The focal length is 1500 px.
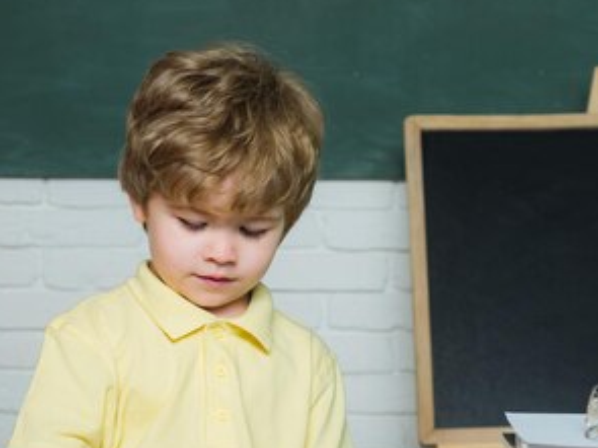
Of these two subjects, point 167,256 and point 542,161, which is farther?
point 542,161

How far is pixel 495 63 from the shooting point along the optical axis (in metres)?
2.73

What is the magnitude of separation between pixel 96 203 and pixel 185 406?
3.49 feet

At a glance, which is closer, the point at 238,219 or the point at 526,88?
the point at 238,219

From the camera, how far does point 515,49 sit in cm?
273

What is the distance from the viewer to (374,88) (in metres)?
2.71

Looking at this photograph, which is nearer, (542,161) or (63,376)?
(63,376)

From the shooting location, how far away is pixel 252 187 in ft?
5.27

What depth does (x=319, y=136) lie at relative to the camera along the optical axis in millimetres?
1719

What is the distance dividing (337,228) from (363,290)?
124 mm

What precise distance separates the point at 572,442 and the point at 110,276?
1.53 metres

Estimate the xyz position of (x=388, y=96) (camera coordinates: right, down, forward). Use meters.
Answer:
(0.16, -0.23, 2.71)

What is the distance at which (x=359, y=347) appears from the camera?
8.91ft

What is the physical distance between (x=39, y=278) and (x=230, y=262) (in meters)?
1.12

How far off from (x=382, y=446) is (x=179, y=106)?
1210 mm

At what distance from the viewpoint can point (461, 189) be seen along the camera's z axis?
2559 mm

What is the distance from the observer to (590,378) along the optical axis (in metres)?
2.47

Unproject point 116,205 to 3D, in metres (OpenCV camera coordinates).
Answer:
(-0.33, -0.03, 2.68)

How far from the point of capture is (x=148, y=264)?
1.74 meters

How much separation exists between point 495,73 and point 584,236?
36cm

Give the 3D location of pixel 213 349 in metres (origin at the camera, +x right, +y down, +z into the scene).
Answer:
(-0.10, 0.14, 1.70)
